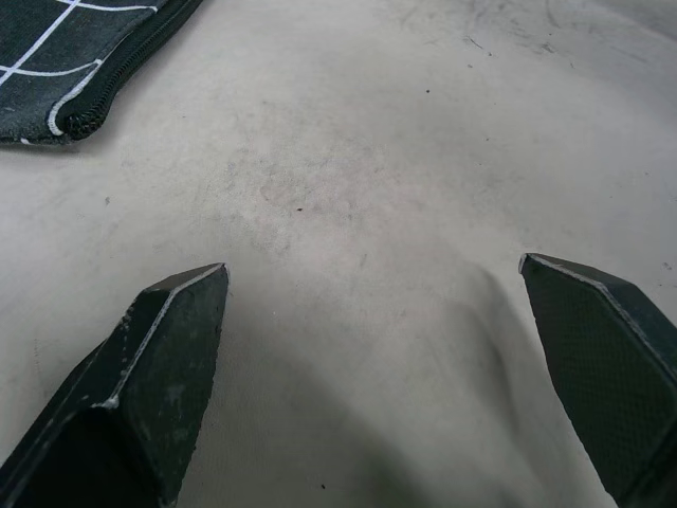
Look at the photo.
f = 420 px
Q: I need to know: is pixel (311, 366) nearer the camera than the grid pouch @ (63, 64) is? Yes or no?
A: Yes
Q: Estimate the distance from the camera to pixel (248, 222). Round it. Answer in a sentence.
A: From where the picture was taken, pixel (248, 222) is about 4 inches away.
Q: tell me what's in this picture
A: two dark gripper fingers reach over a scuffed, pale grey surface, with the corner of a black fabric item with white grid lines and a zipper at the top left.
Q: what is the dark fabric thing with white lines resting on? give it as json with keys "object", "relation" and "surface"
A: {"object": "dark fabric item with white lines", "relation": "on", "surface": "pale grey scuffed surface"}
Q: Tell me how far into the scene pixel (518, 212) sits, measured from the camera. Round it. Answer in a sentence.
A: Pixel (518, 212) is at a depth of 5 inches.
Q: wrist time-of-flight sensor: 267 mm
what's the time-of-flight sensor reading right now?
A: 267 mm
Q: How far off is pixel (559, 132) from whoever took this picture? Round it. Answer in a sentence.
A: The distance between the lens and pixel (559, 132) is 6 inches.
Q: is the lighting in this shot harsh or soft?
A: fairly soft and dim
